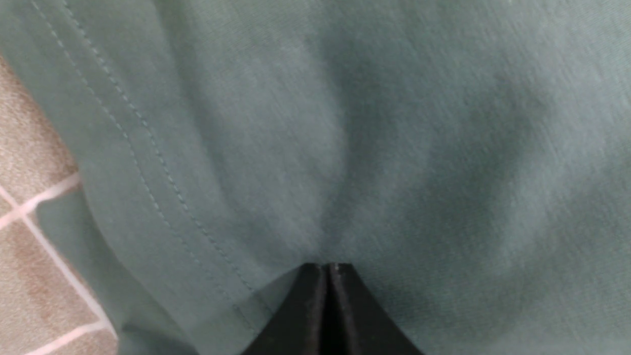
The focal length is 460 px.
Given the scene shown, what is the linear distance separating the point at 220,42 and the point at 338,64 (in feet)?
0.085

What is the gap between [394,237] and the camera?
105 mm

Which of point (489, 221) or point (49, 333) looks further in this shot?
point (49, 333)

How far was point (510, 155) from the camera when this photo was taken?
0.095 m

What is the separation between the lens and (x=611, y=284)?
9.9 centimetres

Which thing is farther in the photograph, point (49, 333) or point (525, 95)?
point (49, 333)

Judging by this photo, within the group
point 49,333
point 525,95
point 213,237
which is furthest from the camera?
point 49,333

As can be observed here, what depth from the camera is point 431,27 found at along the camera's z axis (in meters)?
0.093

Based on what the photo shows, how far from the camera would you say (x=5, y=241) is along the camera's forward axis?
5.04 inches

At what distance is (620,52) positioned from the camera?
0.088 metres

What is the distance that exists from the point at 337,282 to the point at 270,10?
2.38 inches

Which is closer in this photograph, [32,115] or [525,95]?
[525,95]

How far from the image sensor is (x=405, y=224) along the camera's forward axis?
0.340 feet

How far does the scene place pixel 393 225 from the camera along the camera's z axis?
104 millimetres

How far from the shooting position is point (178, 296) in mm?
117

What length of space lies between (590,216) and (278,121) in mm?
70

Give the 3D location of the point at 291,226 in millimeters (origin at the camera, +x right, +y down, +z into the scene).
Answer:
(-6, 12, 109)

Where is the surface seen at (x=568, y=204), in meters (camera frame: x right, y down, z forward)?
(0.053, 0.006, 0.097)

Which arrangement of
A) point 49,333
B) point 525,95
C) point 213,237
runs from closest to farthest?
point 525,95
point 213,237
point 49,333

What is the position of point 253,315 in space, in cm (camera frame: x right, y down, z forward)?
(-1.6, 3.5, 11.6)

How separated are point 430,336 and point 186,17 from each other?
9.1cm

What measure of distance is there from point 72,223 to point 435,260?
9.4cm
